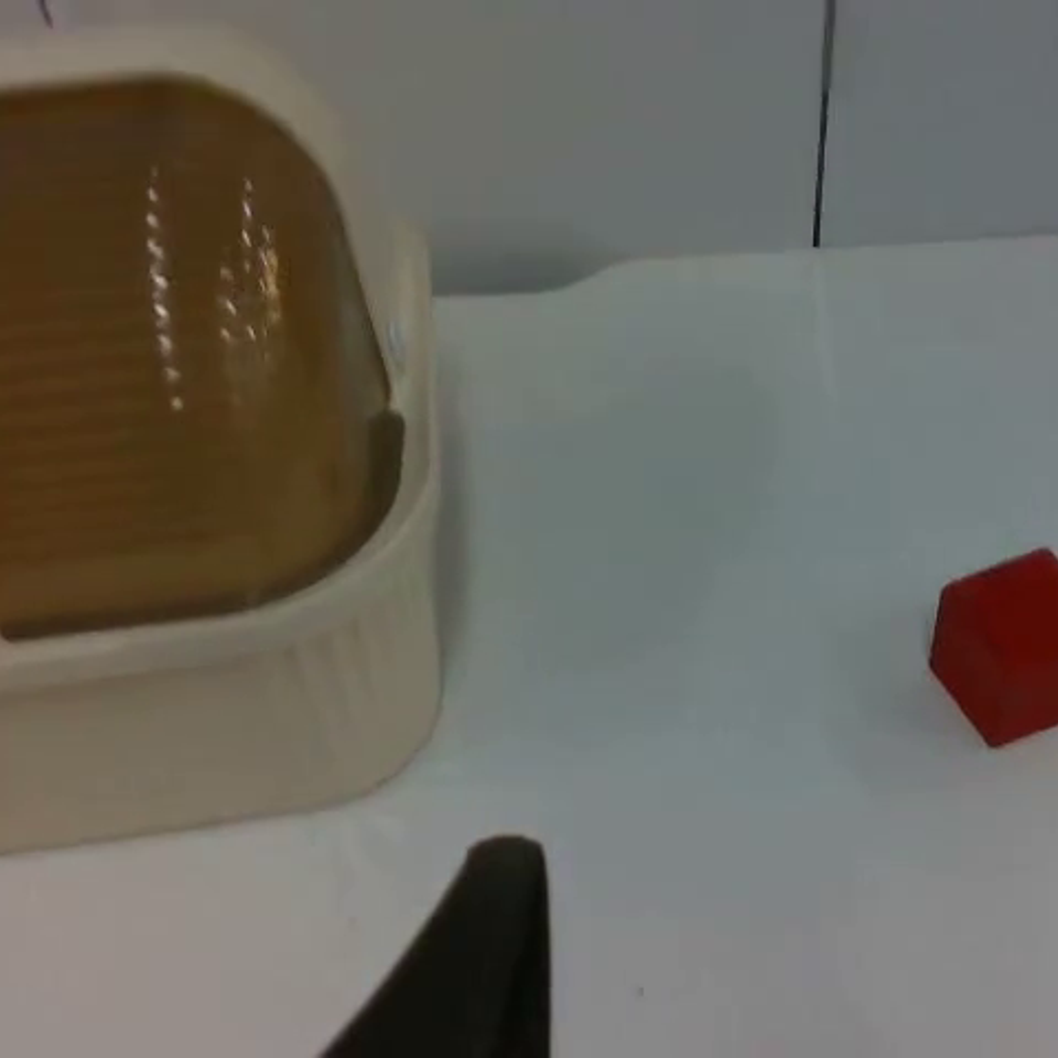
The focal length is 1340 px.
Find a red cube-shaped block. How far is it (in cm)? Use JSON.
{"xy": [1021, 640], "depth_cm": 52.0}
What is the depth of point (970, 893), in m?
0.506
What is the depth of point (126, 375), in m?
0.427
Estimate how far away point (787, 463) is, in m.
0.674
